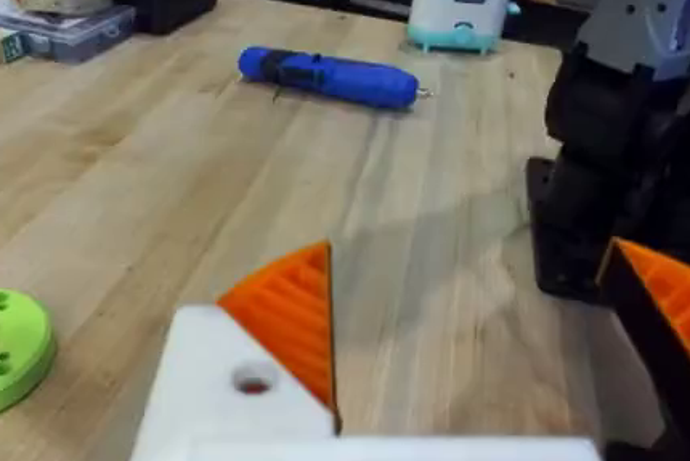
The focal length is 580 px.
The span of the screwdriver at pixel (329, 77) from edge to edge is 4.4 cm.
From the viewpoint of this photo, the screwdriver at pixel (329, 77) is 64.7 cm away.
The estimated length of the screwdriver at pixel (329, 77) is 21.0 cm.
